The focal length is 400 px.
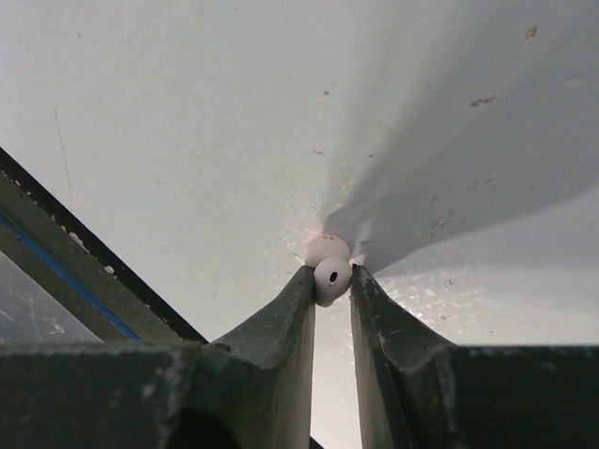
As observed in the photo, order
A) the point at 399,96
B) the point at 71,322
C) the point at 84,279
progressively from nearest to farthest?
the point at 399,96
the point at 84,279
the point at 71,322

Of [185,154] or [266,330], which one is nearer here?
[266,330]

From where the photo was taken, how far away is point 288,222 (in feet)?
0.507

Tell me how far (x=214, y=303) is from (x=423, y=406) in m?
0.193

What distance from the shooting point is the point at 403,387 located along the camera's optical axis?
0.046 meters

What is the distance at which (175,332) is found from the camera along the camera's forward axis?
274mm

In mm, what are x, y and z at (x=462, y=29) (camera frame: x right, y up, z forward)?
(37, 44, 87)

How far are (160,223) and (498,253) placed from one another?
0.153 m

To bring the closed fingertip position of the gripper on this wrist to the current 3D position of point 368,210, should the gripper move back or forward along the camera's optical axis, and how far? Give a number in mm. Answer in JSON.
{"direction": "back", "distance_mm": 18}

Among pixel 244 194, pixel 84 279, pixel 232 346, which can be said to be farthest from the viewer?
pixel 84 279

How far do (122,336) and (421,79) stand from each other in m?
0.302

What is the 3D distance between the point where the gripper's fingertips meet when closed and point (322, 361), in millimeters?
76

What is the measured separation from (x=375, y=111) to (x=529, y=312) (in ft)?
0.263

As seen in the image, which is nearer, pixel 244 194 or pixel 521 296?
pixel 521 296

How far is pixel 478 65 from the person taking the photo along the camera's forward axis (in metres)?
0.090

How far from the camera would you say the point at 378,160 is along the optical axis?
0.388 ft

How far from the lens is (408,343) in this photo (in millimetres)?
76

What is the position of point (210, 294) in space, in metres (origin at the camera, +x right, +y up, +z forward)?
(-0.047, -0.037, 0.220)

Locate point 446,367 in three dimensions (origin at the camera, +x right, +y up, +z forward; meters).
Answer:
(0.013, -0.012, 0.034)

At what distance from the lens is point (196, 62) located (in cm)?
13.2

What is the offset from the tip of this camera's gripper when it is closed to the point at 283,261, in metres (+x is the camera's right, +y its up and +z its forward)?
(-0.019, 0.002, 0.022)

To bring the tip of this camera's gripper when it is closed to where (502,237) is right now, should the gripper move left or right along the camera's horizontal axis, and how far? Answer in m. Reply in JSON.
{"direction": "right", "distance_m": 0.046}

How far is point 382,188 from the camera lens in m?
0.124

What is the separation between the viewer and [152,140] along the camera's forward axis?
0.549 feet

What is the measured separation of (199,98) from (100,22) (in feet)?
0.141

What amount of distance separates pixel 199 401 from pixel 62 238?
0.278 metres
